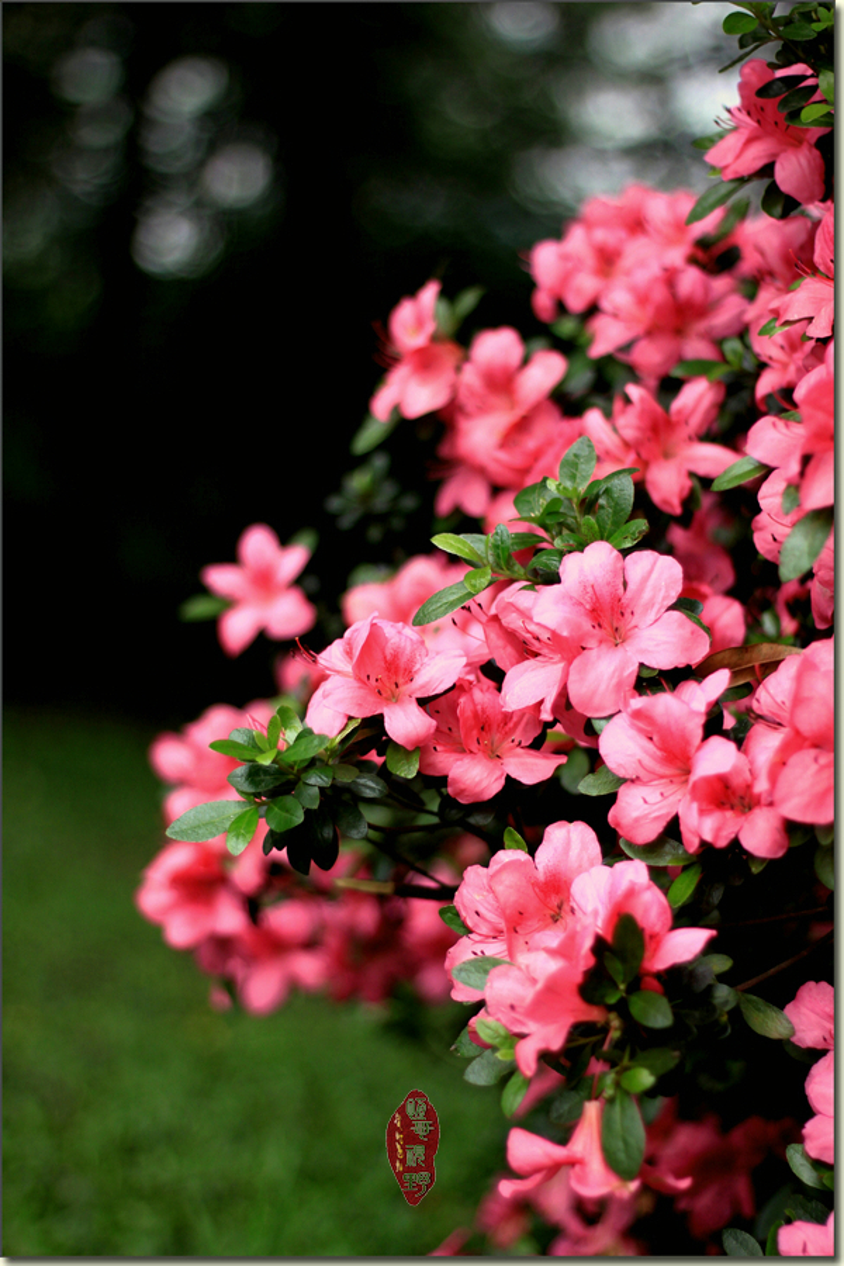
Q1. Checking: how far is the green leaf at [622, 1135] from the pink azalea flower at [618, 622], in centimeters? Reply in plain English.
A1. As the crow flies, the green leaf at [622, 1135] to the pink azalea flower at [618, 622] is 15.4 centimeters.

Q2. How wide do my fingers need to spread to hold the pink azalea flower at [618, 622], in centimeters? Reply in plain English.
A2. The pink azalea flower at [618, 622] has a width of 5.2 centimeters.

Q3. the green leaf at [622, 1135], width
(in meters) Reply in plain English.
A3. The width of the green leaf at [622, 1135] is 0.012 meters.

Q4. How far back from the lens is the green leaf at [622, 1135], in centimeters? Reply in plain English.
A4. The green leaf at [622, 1135] lies at roughly 39.1 centimeters from the camera.

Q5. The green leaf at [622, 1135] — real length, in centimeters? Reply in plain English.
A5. The longest measurement of the green leaf at [622, 1135] is around 2.6 centimeters.

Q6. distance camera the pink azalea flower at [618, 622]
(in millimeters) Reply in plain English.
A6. In this image, the depth of the pink azalea flower at [618, 622] is roughly 443 millimeters.

